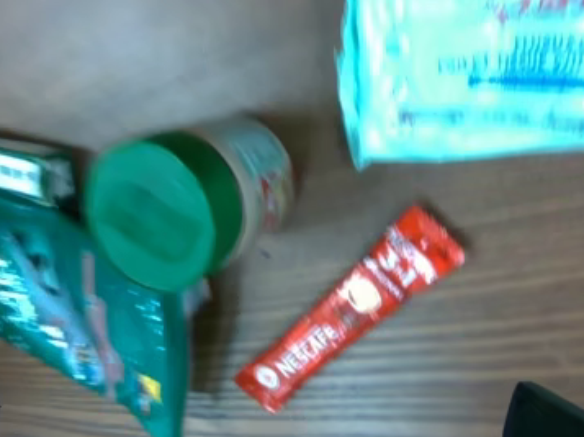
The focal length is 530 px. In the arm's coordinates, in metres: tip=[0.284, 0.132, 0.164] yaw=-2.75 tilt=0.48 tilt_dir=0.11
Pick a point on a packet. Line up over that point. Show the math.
Packet: pixel (489, 40)
Where the gripper would land: (422, 186)
Error right in the image ≈ 0.023 m
Error up in the image ≈ 0.064 m
Image right, in the arm's axes = (cos(yaw), sin(yaw)) = (cos(-2.75), sin(-2.75)) = (-0.924, -0.382)
Image up, in the arm's axes = (-sin(yaw), cos(yaw)) = (0.382, -0.924)
Move = error right × image right + error up × image up = 0.023 × (-0.924, -0.382) + 0.064 × (0.382, -0.924) = (0.003, -0.068) m
Goal = tip + move = (0.284, 0.132) + (0.003, -0.068) = (0.287, 0.064) m
Distance to move = √(0.003² + (-0.068)²) = 0.068 m
Lined up to begin with (within 0.02 m)? 0.068 ≥ 0.02, so no
